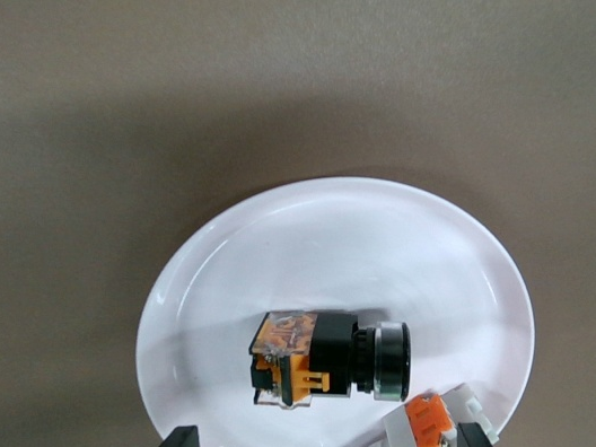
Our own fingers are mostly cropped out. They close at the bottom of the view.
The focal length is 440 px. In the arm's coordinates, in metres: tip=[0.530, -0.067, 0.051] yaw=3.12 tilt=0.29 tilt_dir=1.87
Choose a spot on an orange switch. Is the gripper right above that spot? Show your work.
Orange switch: at (331, 359)
Going straight down, the gripper lands at: (325, 392)
Error right in the image ≈ 0.003 m
Error up in the image ≈ 0.014 m
Image right, in the arm's axes = (cos(yaw), sin(yaw)) = (cos(3.12), sin(3.12)) = (-1.000, 0.022)
Image up, in the arm's axes = (-sin(yaw), cos(yaw)) = (-0.022, -1.000)
Move = error right × image right + error up × image up = 0.003 × (-1.000, 0.022) + 0.014 × (-0.022, -1.000) = (-0.003, -0.014) m
Target = tip + move = (0.530, -0.067) + (-0.003, -0.014) = (0.527, -0.081) m
Length of the move = √((-0.003)² + (-0.014)²) = 0.014 m
Lined up (within 0.02 m)? 0.014 < 0.02, so yes
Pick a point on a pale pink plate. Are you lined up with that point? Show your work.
Pale pink plate: at (332, 237)
Going straight down, the gripper lands at: (325, 392)
Error right in the image ≈ 0.006 m
Error up in the image ≈ 0.057 m
Image right, in the arm's axes = (cos(yaw), sin(yaw)) = (cos(3.12), sin(3.12)) = (-1.000, 0.022)
Image up, in the arm's axes = (-sin(yaw), cos(yaw)) = (-0.022, -1.000)
Move = error right × image right + error up × image up = 0.006 × (-1.000, 0.022) + 0.057 × (-0.022, -1.000) = (-0.007, -0.057) m
Target = tip + move = (0.530, -0.067) + (-0.007, -0.057) = (0.523, -0.124) m
Length of the move = √((-0.007)² + (-0.057)²) = 0.057 m
Lined up (within 0.02 m)? 0.057 ≥ 0.02, so no
